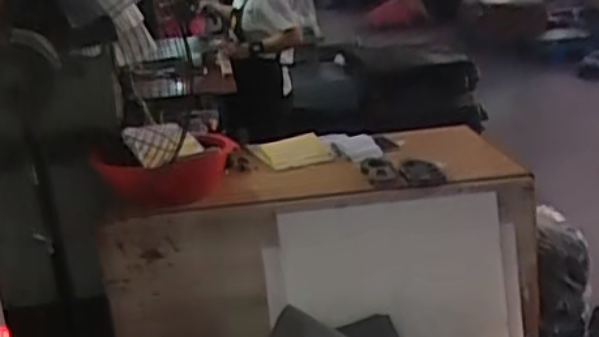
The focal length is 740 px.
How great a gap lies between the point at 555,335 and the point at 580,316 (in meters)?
0.15

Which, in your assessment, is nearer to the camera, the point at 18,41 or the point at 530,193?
the point at 18,41

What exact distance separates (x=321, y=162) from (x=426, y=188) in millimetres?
519

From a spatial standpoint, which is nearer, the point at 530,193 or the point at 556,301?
the point at 530,193

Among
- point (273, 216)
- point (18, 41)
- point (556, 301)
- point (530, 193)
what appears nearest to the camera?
point (18, 41)

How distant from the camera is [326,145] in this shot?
2.83 meters

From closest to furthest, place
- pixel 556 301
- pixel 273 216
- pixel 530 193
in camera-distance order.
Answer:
pixel 273 216, pixel 530 193, pixel 556 301

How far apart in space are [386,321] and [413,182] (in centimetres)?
44.2

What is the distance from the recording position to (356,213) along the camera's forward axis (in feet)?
7.34

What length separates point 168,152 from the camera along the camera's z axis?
1.58 metres

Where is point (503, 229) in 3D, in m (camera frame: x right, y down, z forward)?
(0.608, 0.183, 2.248)

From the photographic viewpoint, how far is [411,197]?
7.439 ft

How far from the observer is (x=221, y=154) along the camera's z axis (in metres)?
2.50

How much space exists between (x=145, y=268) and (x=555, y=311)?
1.47 m

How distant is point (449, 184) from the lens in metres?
2.25

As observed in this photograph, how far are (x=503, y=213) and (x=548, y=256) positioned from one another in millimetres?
468

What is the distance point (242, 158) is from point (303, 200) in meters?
0.61

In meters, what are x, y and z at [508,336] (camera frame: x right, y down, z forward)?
(0.646, 0.520, 2.315)

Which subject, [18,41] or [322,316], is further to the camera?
[322,316]

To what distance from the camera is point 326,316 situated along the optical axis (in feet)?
7.12

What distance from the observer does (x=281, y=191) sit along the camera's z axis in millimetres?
2310

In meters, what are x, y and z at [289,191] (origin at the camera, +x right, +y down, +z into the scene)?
(-0.033, 0.071, 2.300)

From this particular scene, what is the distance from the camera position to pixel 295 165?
8.781 ft
